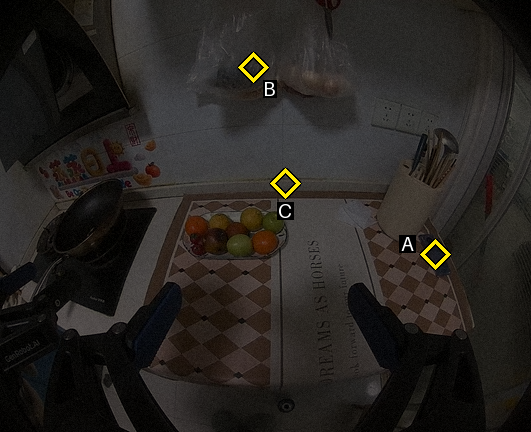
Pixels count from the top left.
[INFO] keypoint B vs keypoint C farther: Keypoint C
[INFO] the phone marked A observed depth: 467 mm
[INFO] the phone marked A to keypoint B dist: 704 mm
